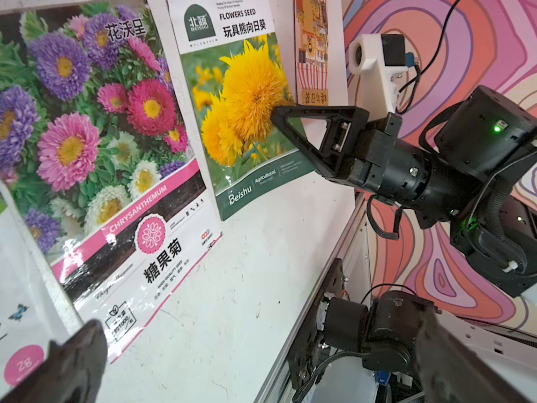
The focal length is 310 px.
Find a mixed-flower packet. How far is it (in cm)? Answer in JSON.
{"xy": [57, 79], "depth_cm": 15.4}
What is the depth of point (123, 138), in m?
0.186
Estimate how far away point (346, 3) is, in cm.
59.9
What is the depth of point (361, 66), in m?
0.322
